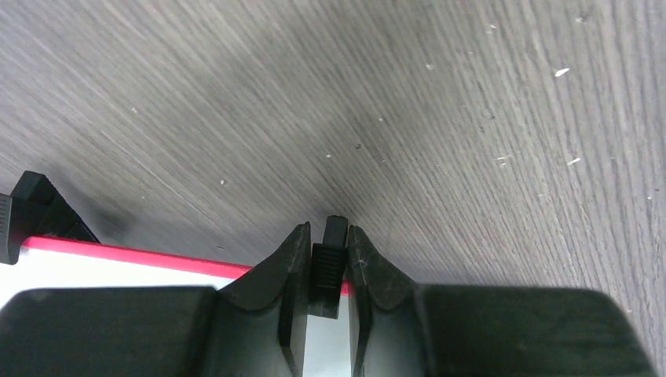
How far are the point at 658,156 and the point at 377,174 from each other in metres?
0.091

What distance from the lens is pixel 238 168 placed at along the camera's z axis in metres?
0.144

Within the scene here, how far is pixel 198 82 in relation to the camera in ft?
0.388

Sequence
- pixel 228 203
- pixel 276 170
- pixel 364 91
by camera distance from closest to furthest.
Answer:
pixel 364 91, pixel 276 170, pixel 228 203

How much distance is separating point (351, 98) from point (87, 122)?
0.112 meters

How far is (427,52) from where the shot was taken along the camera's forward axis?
0.098m

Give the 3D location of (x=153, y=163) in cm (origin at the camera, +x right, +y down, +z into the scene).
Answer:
(-8.0, -1.2, 15.2)

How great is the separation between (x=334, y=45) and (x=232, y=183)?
7.9cm

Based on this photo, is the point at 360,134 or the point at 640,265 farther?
the point at 640,265

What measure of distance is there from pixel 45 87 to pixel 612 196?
0.218m

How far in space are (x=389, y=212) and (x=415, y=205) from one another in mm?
12

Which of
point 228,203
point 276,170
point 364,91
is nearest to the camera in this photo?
point 364,91

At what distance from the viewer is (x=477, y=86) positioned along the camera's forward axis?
10.3cm

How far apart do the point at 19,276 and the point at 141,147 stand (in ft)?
0.295

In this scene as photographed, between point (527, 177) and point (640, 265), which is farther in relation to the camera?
point (640, 265)

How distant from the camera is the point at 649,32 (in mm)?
85

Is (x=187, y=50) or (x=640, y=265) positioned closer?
(x=187, y=50)

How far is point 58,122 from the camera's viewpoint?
0.471 feet

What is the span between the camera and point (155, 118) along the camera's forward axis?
0.133m

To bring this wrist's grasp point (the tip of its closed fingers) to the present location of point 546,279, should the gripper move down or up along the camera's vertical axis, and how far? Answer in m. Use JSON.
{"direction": "down", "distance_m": 0.024}

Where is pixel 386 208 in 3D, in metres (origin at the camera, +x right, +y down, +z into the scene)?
(0.023, 0.008, 0.146)

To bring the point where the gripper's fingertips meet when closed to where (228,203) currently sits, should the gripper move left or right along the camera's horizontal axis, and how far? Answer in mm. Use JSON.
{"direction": "left", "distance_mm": 47}

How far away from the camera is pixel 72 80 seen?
0.416 feet

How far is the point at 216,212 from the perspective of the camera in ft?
0.554

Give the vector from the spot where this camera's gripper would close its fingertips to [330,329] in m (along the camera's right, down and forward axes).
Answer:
(0.001, 0.042, -0.004)

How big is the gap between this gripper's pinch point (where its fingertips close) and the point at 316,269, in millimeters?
24

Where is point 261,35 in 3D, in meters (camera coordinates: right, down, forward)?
(-0.022, -0.047, 0.103)
